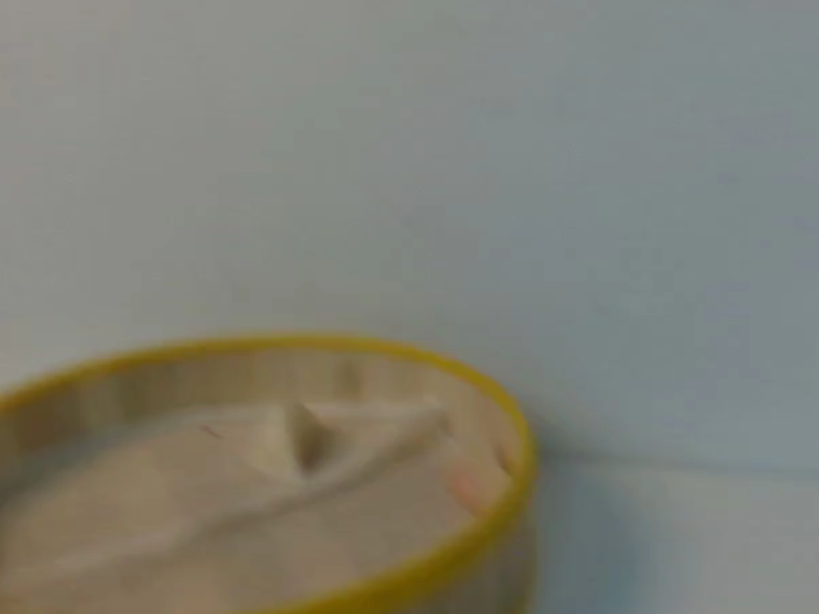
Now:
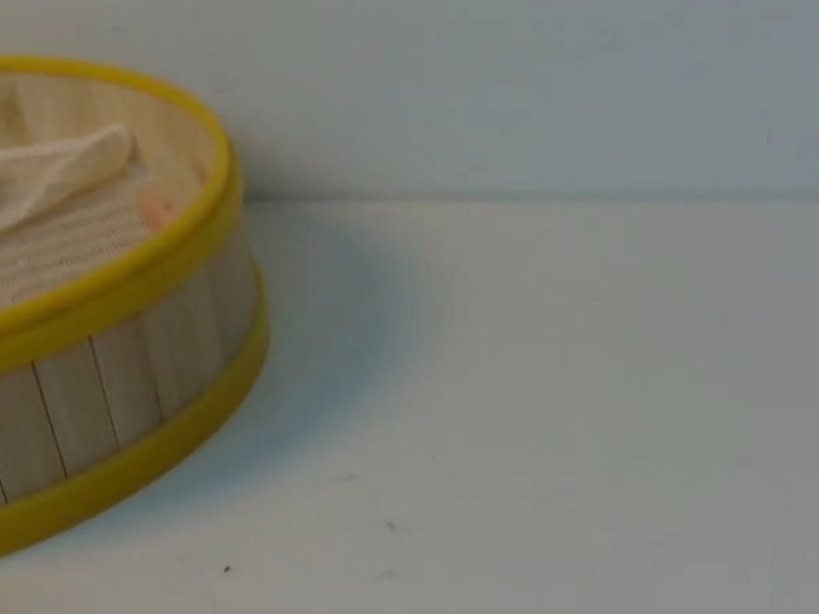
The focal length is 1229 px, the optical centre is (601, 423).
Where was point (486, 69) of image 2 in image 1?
[744, 371]
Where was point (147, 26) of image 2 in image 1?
[465, 316]
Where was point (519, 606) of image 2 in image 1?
out of view
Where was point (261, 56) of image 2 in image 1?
[554, 345]
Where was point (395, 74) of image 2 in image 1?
[665, 368]
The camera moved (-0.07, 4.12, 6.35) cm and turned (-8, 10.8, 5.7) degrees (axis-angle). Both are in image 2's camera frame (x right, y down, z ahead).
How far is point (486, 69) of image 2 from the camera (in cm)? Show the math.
In image 1: (744, 371)
Lens distortion: small
Without the rotation = (744, 371) rotated by (8, -10.8, -5.7) degrees = (497, 195)
Disparity in y = 195 - 69 = 126 px
Pixels from centre = 195 - 423 = -228 px
Depth = (focal length * move down - pixels from centre * move ahead) / disparity = (1229 * 4.12 - (-228) * 6.35) / 126 = (5063.48 - (-1447.8)) / 126 = 6511.28 / 126 = 51.7 cm
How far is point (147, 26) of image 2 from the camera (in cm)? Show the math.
In image 1: (465, 316)
Lens distortion: small
Without the rotation = (465, 316) rotated by (8, -10.8, -5.7) degrees = (197, 159)
Disparity in y = 159 - 26 = 133 px
Pixels from centre = 159 - 423 = -264 px
Depth = (focal length * move down - pixels from centre * move ahead) / disparity = (1229 * 4.12 - (-264) * 6.35) / 133 = (5063.48 - (-1676.4)) / 133 = 6739.88 / 133 = 50.7 cm
